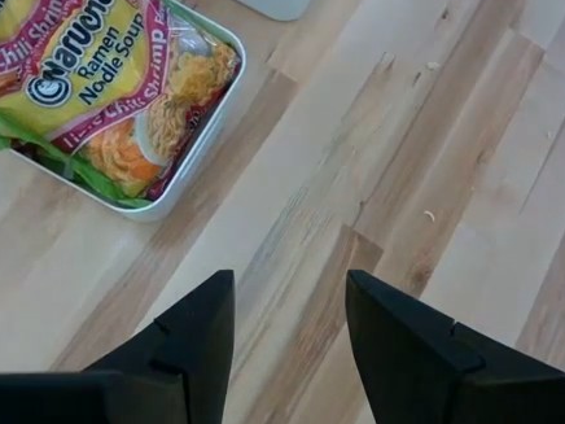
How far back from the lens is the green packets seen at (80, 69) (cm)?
22.7 centimetres

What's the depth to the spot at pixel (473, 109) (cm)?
39.8 centimetres

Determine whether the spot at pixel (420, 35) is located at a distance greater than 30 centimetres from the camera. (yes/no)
Yes

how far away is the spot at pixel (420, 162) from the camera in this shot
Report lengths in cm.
37.5 centimetres

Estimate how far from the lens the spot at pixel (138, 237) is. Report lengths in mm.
314 millimetres

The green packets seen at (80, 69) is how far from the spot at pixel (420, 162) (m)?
0.278 metres

